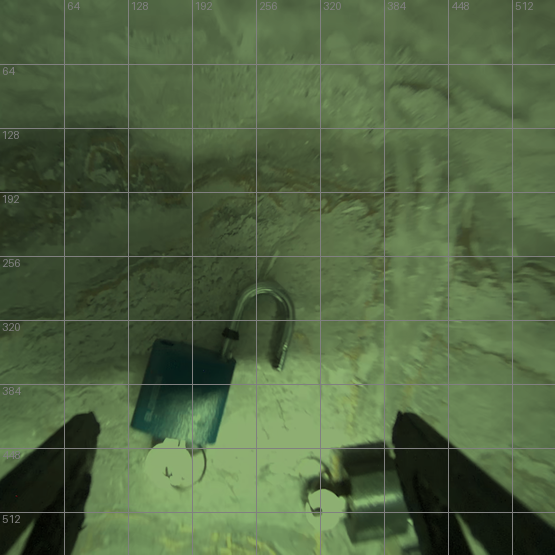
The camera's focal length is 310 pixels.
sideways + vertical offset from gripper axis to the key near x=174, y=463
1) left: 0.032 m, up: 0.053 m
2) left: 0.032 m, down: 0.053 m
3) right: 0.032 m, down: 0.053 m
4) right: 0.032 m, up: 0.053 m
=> 2) left: 0.032 m, down: 0.053 m
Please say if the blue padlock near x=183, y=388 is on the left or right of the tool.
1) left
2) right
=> 1) left
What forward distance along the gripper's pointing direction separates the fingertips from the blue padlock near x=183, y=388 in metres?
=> 0.032 m
